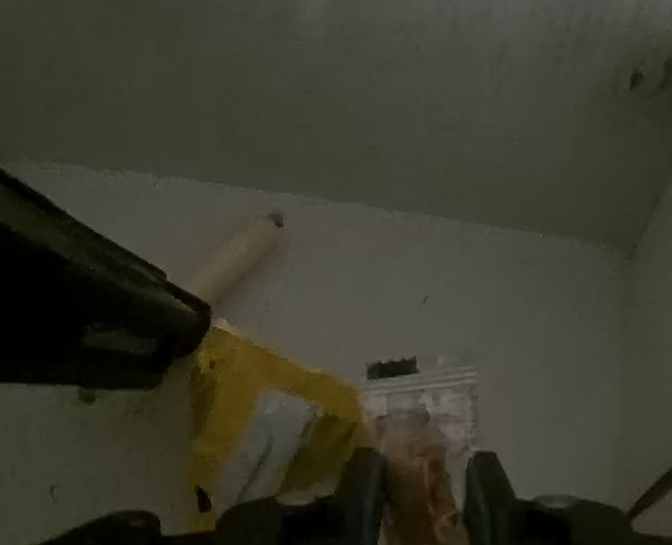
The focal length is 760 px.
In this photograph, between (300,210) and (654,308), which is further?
(300,210)

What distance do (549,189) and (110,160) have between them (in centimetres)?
16.9

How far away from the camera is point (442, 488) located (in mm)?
128

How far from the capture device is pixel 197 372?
0.644 ft

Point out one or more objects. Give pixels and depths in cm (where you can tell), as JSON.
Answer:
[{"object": "yellow wrapper", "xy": [266, 413], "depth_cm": 18.5}, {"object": "small clear packet", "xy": [428, 464]}]

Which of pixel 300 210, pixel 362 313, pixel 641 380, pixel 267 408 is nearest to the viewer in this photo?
pixel 267 408

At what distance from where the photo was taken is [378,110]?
0.794 ft

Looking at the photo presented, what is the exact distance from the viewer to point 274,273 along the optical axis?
10.18 inches

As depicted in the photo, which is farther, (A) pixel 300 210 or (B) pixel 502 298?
(A) pixel 300 210

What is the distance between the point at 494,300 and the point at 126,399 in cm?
12.5

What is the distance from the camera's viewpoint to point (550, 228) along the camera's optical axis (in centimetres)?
26.1

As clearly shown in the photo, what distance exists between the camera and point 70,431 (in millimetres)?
228

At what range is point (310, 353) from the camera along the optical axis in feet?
0.79

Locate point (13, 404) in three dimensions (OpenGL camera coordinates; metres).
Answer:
(-0.108, -0.043, -0.234)

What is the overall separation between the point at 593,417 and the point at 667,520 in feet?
0.20

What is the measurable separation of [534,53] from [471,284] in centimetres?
8.2

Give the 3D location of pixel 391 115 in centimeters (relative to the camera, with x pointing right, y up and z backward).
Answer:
(1.7, 5.1, -24.3)

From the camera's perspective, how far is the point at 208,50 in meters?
0.24
